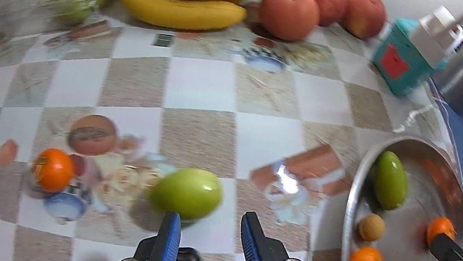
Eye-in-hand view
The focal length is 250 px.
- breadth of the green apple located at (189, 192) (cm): 5
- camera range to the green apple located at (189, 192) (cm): 16
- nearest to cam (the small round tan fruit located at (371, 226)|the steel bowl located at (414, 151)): small round tan fruit
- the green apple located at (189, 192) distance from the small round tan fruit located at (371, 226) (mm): 164
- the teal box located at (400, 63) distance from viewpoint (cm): 23
